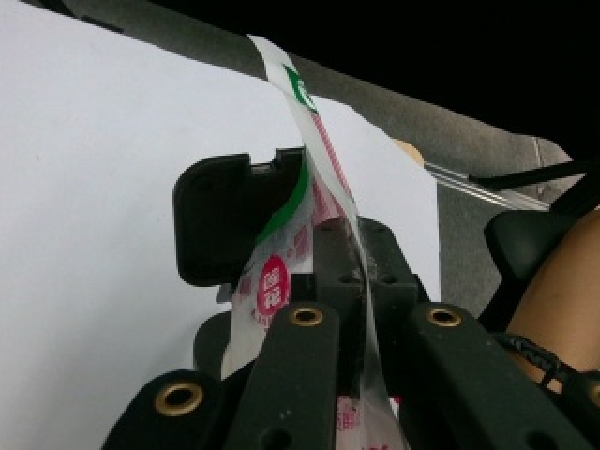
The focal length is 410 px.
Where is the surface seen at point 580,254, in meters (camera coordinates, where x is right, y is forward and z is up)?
(0.240, 0.338, -0.025)

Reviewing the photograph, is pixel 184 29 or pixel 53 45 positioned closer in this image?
pixel 53 45

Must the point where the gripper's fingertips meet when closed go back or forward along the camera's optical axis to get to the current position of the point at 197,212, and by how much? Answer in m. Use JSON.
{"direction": "forward", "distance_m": 0.054}

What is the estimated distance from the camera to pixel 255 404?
0.053m

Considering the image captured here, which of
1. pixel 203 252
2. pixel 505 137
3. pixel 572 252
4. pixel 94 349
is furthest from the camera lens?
pixel 505 137

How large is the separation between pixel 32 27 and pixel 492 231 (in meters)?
0.500

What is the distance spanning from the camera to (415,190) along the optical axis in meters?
0.403

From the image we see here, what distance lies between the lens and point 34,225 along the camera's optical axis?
29.6 cm

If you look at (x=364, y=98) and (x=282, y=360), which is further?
(x=364, y=98)

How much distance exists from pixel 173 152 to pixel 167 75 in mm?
103

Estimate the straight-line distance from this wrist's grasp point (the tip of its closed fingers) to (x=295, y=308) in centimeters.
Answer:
4.2

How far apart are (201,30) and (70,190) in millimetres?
1311

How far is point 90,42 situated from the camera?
0.413 m

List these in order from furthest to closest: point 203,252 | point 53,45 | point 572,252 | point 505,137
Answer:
point 505,137, point 53,45, point 572,252, point 203,252

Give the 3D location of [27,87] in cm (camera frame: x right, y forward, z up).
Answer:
(-23.9, 36.2, 12.1)

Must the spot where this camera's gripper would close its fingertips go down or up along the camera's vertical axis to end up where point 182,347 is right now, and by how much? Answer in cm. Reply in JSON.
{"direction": "down", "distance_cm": 7.4}

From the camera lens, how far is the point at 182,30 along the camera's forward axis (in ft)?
4.655

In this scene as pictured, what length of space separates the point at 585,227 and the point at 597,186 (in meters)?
1.085

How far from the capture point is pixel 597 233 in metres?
0.355

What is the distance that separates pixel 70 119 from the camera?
1.165ft

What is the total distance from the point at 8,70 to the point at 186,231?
1.058 ft

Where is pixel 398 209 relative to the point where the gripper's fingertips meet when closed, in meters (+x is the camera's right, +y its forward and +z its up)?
(0.080, 0.271, 0.023)

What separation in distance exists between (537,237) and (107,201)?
396 millimetres

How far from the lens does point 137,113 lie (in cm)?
37.6

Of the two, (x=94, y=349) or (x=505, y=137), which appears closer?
(x=94, y=349)

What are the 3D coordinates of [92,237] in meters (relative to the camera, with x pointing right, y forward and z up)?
(-0.151, 0.301, -0.009)

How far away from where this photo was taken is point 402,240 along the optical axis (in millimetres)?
365
